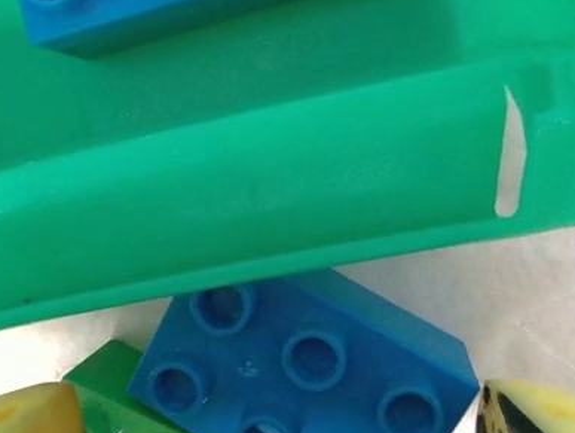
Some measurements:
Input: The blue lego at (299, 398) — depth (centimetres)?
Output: Roughly 9.1 cm.
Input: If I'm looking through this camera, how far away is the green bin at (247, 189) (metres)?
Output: Its depth is about 0.065 m.
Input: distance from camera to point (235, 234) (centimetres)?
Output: It's 6.9 cm away.
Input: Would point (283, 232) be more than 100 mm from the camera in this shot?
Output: no
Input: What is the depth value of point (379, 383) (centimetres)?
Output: Roughly 8.9 cm.
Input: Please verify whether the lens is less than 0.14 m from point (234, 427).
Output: yes
